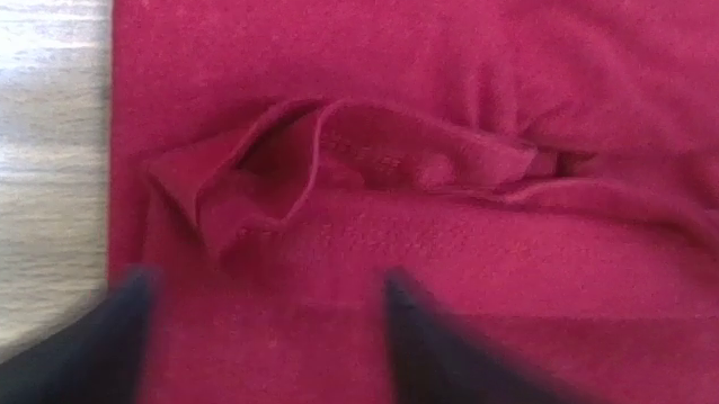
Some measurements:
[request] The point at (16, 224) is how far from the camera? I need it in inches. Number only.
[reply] 7.3
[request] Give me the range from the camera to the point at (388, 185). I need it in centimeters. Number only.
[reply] 21.4
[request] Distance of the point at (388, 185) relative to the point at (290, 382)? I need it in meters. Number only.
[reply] 0.065
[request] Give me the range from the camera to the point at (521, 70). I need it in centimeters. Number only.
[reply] 23.0
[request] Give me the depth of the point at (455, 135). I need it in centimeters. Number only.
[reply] 21.0
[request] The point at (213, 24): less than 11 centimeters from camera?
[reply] no
